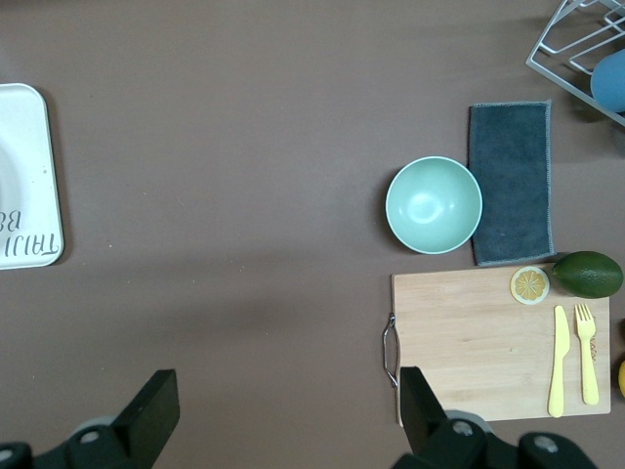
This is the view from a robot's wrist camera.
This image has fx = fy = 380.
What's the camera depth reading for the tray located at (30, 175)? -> 0.554 metres.
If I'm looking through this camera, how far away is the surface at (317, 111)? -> 0.556 metres.
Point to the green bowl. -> (434, 205)
